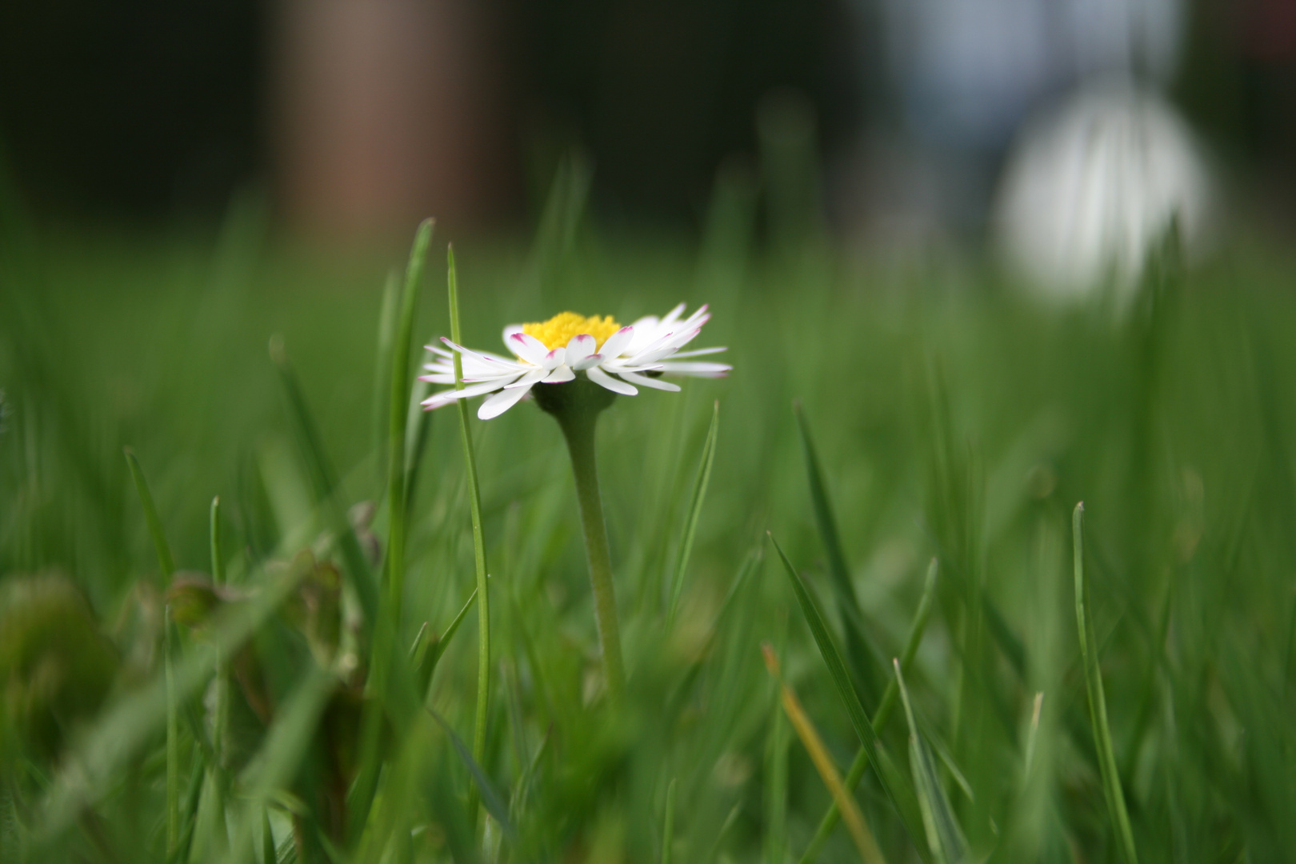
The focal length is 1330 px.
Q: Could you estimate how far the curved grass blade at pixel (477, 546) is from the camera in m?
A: 0.094 metres.
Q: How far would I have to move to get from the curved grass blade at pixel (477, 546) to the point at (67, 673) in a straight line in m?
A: 0.037 metres.
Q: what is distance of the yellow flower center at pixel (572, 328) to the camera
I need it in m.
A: 0.105 metres.
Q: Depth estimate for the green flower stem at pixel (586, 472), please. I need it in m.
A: 0.102 metres.
